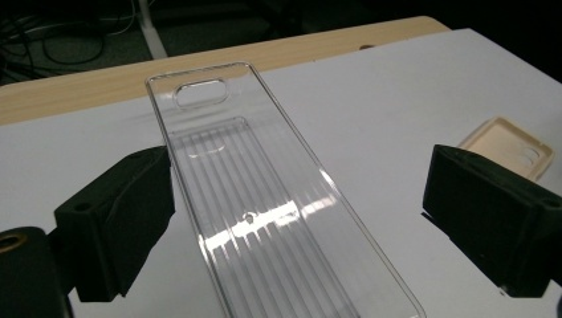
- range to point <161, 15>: 161.2 centimeters
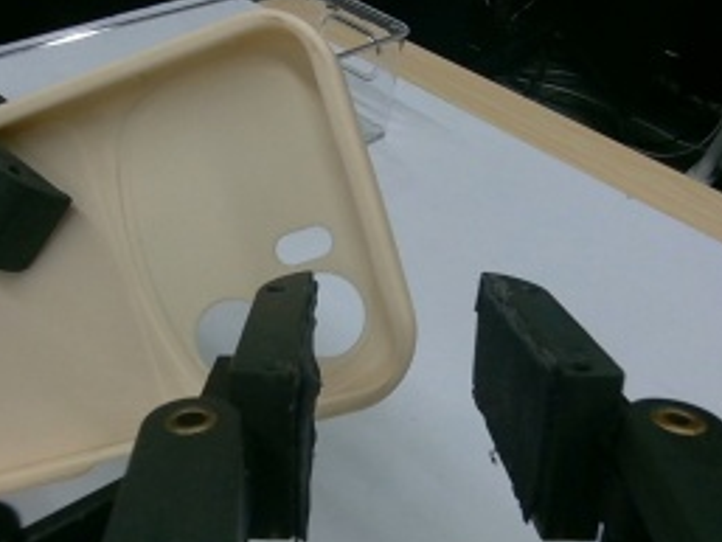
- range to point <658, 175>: 46.0 centimeters
